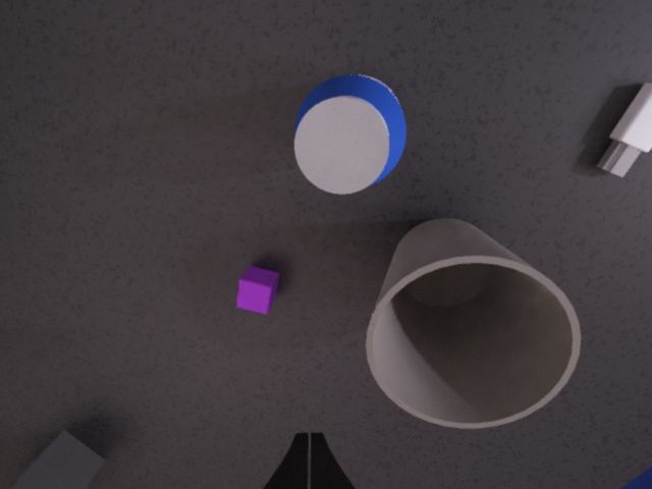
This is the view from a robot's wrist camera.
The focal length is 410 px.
(1) Find the real distance, not the image one, between the cube at (x=257, y=289) and the cup at (x=469, y=329).
a: 28.0 cm b: 12.7 cm
Solution: b
(2) Find the real distance, not the image one, between the bottle at (x=348, y=133) and point (x=140, y=56).
a: 16.7 cm b: 30.5 cm
Solution: a
(3) Find the real distance, not the image one, between the plug at (x=631, y=134) and point (x=616, y=400).
a: 9.5 cm b: 17.7 cm c: 32.9 cm d: 61.1 cm
Solution: b
(4) Find the real distance, not the image one, between point (x=191, y=413) and point (x=183, y=103).
a: 23.6 cm b: 46.9 cm
Solution: a
(5) Find the real distance, not the image one, between point (x=499, y=210) and point (x=104, y=53).
a: 24.2 cm b: 10.4 cm c: 15.8 cm d: 6.8 cm
Solution: a
(6) What's the z-distance of the bottle at (x=348, y=133) from the camera?
a: 22.3 cm b: 7.2 cm c: 12.7 cm
Solution: c
(7) For my depth test, please say which of the plug at (x=631, y=134) and point (x=220, y=196) is the farther object.
a: point (x=220, y=196) b: the plug at (x=631, y=134)
Solution: a
